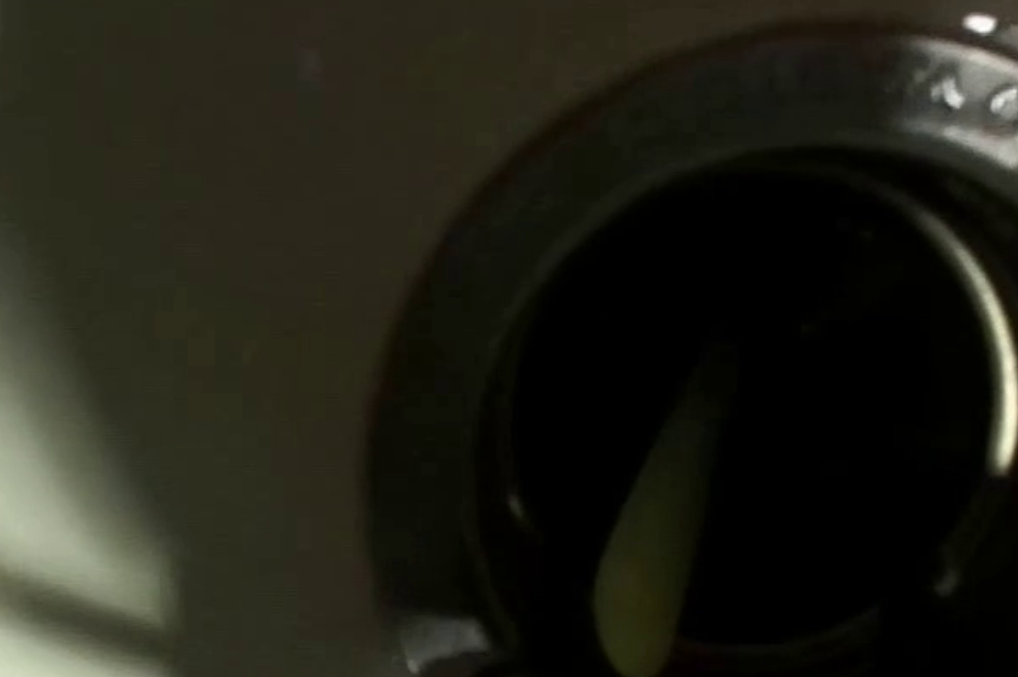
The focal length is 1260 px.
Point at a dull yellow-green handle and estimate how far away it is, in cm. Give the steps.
Location: (656, 567)
Edges: (619, 674), (693, 372)
Size in the image = √((693 - 619)² + (674 - 372)²) = 311 px
True size ≈ 4.2 cm
Distance from the camera = focal length · true size / size in the image = 1260 · 4.2 / 311 = 17.0 cm
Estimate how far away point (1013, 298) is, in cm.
15.9
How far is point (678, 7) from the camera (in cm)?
14.4
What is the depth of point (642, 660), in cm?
16.9
